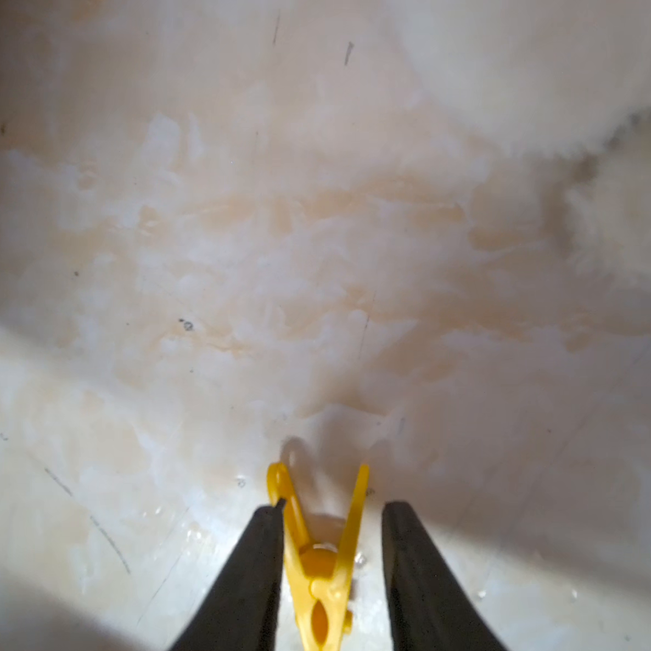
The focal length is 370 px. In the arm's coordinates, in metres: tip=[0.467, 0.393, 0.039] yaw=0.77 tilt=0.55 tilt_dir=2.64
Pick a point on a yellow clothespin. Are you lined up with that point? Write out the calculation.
Yellow clothespin: pixel (320, 575)
Where the gripper would land: (349, 526)
Gap right in the image: about -0.008 m
Gap up in the image: about -0.013 m
Image right, in the arm's axes = (cos(yaw), sin(yaw)) = (cos(0.77), sin(0.77)) = (0.718, 0.696)
Image up, in the arm's axes = (-sin(yaw), cos(yaw)) = (-0.696, 0.718)
Move = gap right * image right + gap up * image up = -0.008 * (0.718, 0.696) + (-0.013) * (-0.696, 0.718) = (0.003, -0.015) m
Goal = tip + move = (0.467, 0.393) + (0.003, -0.015) = (0.470, 0.378) m
Length of the move = sqrt(0.003^2 + (-0.015)^2) = 0.015 m
Lined up (within 0.02 m)? 0.015 < 0.02, so yes
